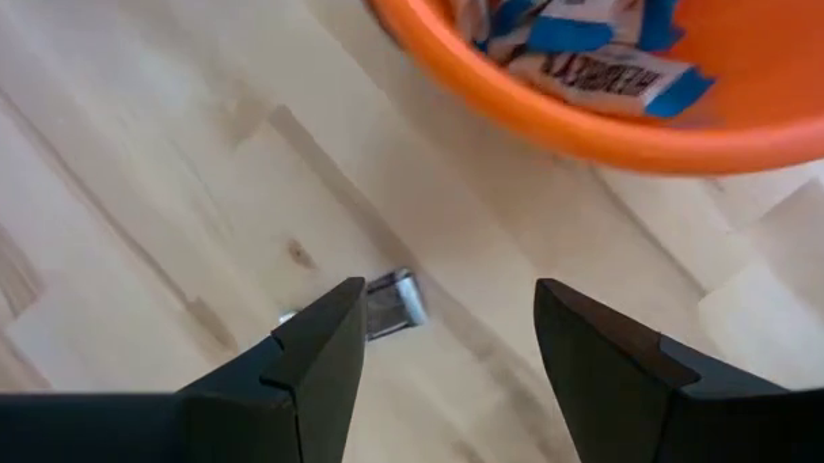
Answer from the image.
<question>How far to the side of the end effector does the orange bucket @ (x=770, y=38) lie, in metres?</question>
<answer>Right by 0.112 m</answer>
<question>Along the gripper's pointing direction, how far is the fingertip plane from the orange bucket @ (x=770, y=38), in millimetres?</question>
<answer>About 71 mm</answer>
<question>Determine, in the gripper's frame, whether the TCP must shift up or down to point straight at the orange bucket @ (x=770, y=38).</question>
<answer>Up</answer>
